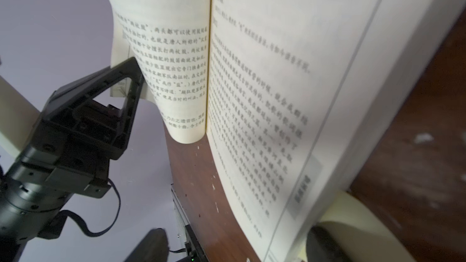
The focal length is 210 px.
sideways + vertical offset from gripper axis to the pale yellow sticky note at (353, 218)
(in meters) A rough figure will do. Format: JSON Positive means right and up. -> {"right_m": 0.04, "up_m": 0.02}
